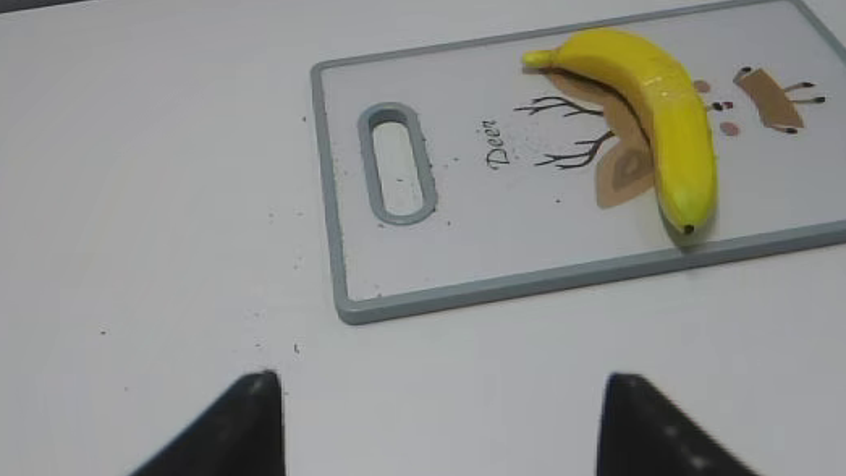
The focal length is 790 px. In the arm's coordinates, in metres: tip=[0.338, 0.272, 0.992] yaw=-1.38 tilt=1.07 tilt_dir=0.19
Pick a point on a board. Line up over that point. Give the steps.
Board: at (392, 295)
Going straight down, the gripper lands: below the picture
Error right in the picture: about -0.020 m
Error up in the picture: about 0.195 m
Picture right, in the arm's axes = (cos(yaw), sin(yaw)) = (cos(-1.38), sin(-1.38)) = (0.190, -0.982)
Picture up, in the arm's axes = (-sin(yaw), cos(yaw)) = (0.982, 0.190)
Move = error right * picture right + error up * picture up = -0.020 * (0.190, -0.982) + 0.195 * (0.982, 0.190) = (0.188, 0.057) m
New position = tip + move = (0.338, 0.272) + (0.188, 0.057) = (0.526, 0.329) m
Length of the move = sqrt(0.188^2 + 0.057^2) = 0.196 m
Lined up before moving (within 0.02 m)? 0.196 >= 0.02, so no
